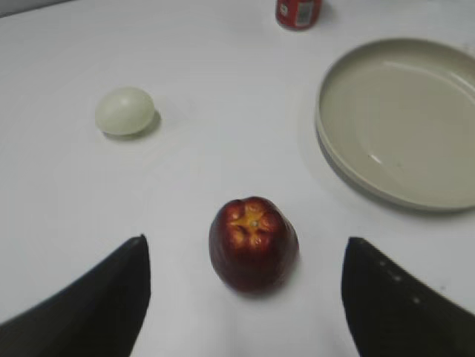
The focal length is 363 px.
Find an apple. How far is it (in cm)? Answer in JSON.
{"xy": [252, 243], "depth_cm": 24.7}
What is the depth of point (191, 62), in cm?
40.9
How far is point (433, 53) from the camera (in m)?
0.406
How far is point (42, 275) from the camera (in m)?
0.306
